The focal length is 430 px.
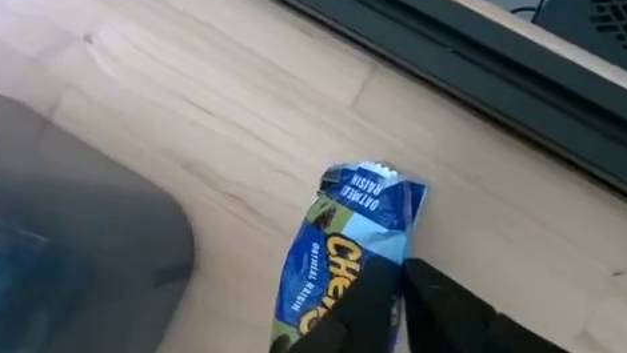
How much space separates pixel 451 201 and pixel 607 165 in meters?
0.041

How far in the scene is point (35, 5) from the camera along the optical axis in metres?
0.177

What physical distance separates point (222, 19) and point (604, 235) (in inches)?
5.34

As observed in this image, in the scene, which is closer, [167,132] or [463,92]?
[463,92]

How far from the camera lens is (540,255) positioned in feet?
0.376

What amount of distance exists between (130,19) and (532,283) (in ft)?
0.525

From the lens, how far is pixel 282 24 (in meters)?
0.144

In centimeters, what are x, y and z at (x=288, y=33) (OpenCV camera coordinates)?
(-0.7, -4.6, 14.3)

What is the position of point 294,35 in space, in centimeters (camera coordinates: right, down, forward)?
(-0.6, -4.5, 14.3)

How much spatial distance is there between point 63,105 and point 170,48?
0.049 m

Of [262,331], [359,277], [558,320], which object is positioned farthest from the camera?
[262,331]

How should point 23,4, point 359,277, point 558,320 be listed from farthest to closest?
point 23,4 → point 558,320 → point 359,277

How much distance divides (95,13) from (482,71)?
139mm

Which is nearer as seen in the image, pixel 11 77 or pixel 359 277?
pixel 359 277

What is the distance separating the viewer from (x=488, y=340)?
0.060 metres

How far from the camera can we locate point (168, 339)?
0.151 meters

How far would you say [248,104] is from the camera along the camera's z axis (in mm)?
146

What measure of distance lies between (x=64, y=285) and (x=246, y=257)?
56 millimetres

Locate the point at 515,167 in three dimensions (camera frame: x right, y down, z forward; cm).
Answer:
(5.8, -0.3, 11.8)

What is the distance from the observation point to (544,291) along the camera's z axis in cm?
11.4

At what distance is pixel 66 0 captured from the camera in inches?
6.79

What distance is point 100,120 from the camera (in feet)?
0.541
